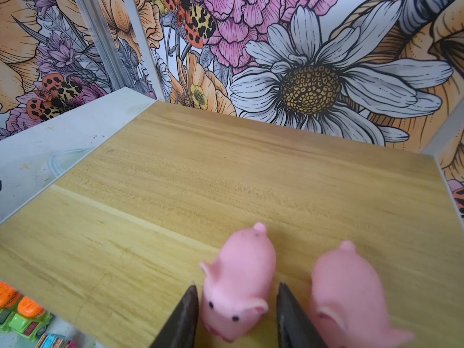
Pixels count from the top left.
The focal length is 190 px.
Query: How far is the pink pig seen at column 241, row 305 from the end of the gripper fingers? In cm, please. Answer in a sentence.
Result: The straight-line distance between the gripper tips and the pink pig seen at column 241, row 305 is 2.0 cm.
